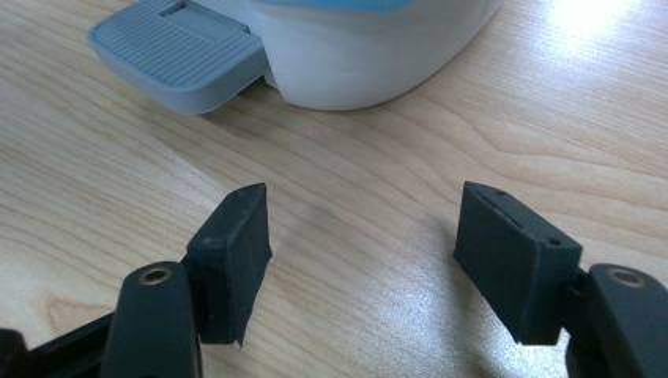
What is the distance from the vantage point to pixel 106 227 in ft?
0.391

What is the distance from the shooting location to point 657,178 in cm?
11.4

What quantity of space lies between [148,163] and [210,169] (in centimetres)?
2.6

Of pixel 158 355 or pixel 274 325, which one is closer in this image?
pixel 158 355

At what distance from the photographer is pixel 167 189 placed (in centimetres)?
12.5

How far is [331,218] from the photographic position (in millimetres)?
115

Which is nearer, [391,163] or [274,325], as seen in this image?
[274,325]

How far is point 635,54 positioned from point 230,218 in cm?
17.7

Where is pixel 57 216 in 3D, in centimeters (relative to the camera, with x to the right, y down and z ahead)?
(-10.0, 1.0, 12.3)

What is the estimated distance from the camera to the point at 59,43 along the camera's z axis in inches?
7.08

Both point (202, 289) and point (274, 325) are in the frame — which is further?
point (274, 325)

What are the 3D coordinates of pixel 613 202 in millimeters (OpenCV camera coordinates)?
(91, 4, 110)

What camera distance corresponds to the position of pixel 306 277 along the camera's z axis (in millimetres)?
105

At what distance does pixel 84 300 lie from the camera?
0.348 feet

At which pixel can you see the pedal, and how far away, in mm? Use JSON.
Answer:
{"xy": [177, 51], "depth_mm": 119}

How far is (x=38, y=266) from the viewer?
0.371 ft

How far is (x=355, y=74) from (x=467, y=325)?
0.085 metres

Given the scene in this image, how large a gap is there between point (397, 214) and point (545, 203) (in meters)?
0.049
